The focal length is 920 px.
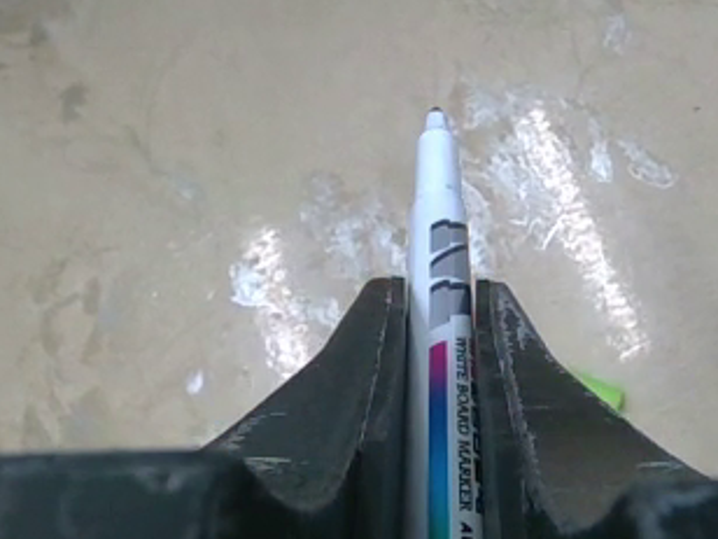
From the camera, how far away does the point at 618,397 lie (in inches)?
14.11

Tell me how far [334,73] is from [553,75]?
11.1 centimetres

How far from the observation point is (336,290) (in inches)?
16.25

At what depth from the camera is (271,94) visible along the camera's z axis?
0.467 metres

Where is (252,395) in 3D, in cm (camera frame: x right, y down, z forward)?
(-4.4, 5.3, 40.5)

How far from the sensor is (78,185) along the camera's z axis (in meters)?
0.477

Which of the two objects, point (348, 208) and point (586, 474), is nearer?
point (586, 474)

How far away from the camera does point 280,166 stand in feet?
1.466

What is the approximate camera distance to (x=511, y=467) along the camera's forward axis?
80 mm

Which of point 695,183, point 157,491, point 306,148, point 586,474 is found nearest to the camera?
point 157,491

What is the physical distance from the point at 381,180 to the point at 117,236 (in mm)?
132

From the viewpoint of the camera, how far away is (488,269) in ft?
1.299

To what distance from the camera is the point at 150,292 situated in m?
0.439

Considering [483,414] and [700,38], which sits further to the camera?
[700,38]

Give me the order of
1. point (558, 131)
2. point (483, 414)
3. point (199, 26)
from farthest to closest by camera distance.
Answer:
point (199, 26) > point (558, 131) > point (483, 414)

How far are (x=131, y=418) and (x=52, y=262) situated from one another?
96 millimetres

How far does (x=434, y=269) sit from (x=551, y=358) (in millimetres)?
35

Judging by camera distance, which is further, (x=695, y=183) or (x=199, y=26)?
(x=199, y=26)

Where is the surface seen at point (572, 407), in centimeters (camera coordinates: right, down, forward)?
(2.2, 1.4, 9.3)

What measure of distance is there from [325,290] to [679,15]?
0.697 ft

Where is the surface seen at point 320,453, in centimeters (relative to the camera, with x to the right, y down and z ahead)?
(-0.3, 1.6, 8.3)

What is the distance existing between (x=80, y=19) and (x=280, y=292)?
222 millimetres

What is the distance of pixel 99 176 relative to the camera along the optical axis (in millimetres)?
475
